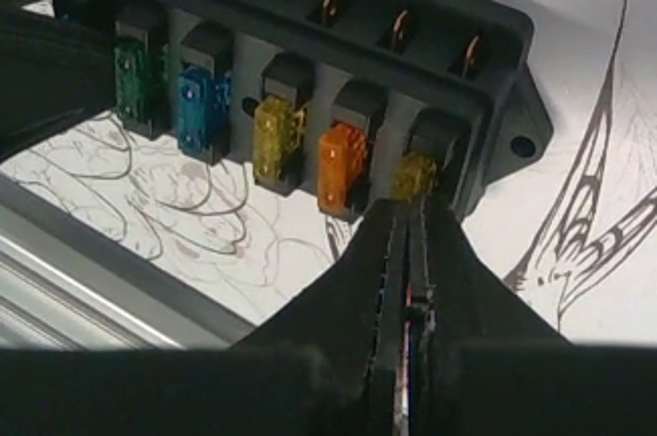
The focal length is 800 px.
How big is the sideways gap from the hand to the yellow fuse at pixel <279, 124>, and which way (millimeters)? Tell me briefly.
20 millimeters to the left.
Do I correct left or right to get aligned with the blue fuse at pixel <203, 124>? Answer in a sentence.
It's left for the blue fuse at pixel <203, 124>.
